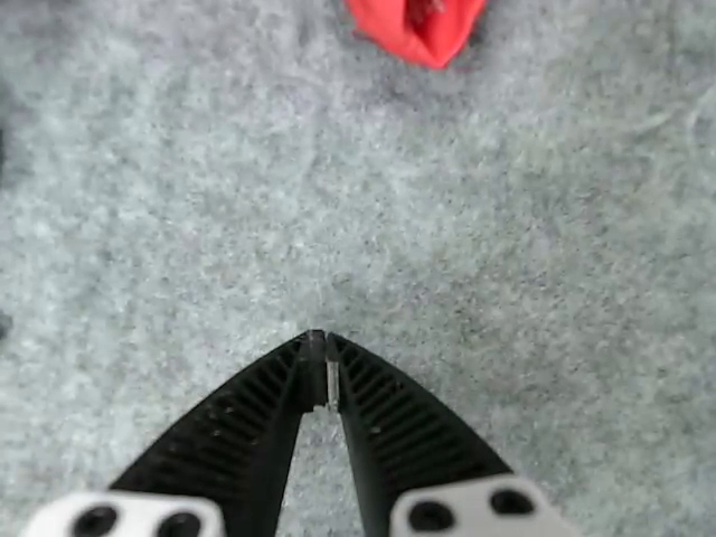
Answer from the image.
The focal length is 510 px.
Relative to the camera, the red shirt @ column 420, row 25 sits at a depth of 9.8cm.
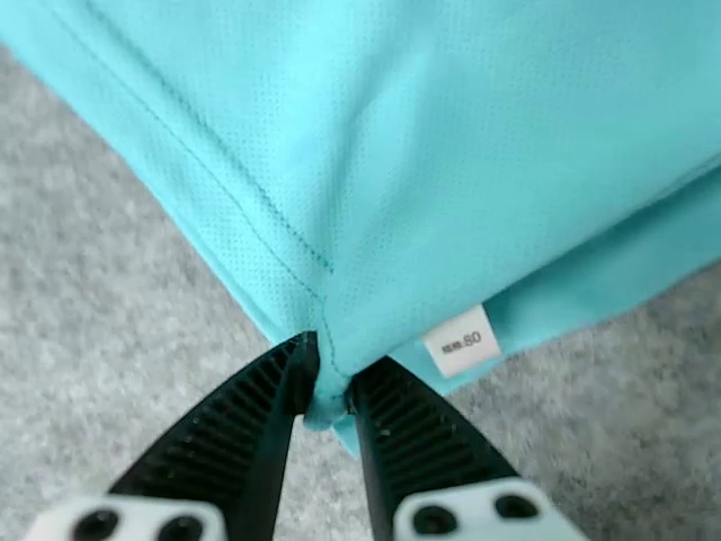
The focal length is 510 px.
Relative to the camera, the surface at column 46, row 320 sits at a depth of 14.4cm.
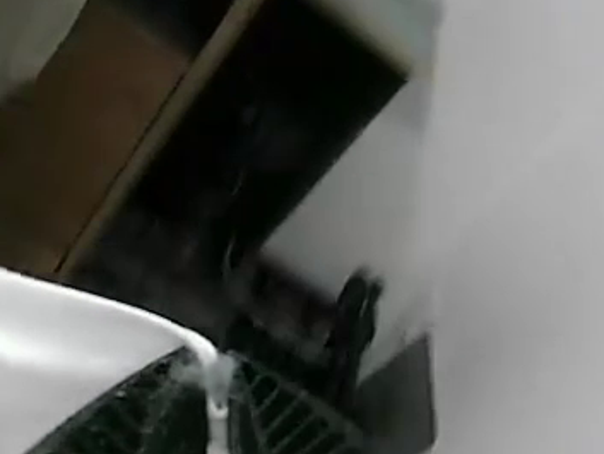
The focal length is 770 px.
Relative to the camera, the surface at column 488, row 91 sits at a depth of 122.6cm.
